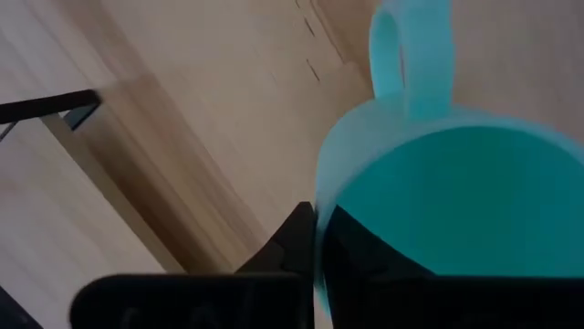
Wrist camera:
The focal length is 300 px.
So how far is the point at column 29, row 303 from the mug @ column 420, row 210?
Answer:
347 mm
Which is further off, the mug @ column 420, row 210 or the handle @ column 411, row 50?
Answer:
The mug
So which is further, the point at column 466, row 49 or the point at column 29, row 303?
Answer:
The point at column 29, row 303
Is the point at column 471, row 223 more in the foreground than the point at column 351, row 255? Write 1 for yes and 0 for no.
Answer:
0
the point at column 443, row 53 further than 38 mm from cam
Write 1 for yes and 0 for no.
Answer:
1
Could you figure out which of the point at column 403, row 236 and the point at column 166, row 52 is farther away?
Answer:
The point at column 166, row 52
